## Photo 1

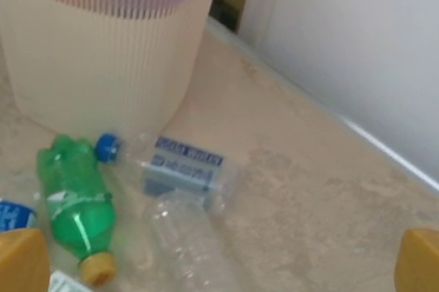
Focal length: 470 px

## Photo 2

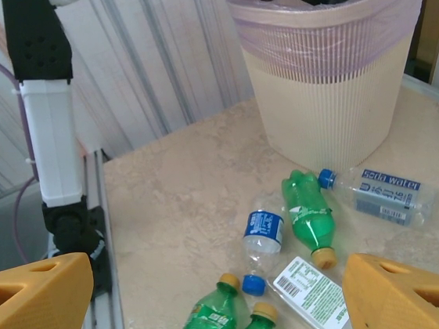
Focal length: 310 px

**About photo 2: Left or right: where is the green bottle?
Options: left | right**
right

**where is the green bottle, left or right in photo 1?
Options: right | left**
left

